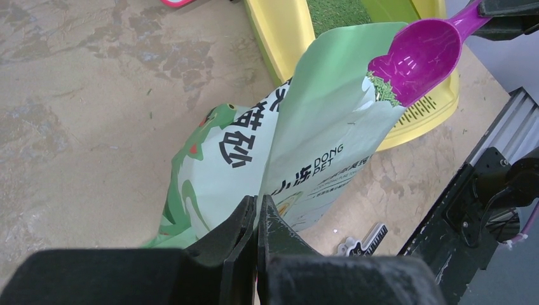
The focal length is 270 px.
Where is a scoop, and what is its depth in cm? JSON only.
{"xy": [418, 63], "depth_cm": 25.5}
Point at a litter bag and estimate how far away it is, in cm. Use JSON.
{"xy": [286, 149], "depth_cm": 14.2}
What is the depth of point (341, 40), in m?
0.132
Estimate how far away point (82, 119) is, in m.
0.338
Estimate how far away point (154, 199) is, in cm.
33.8
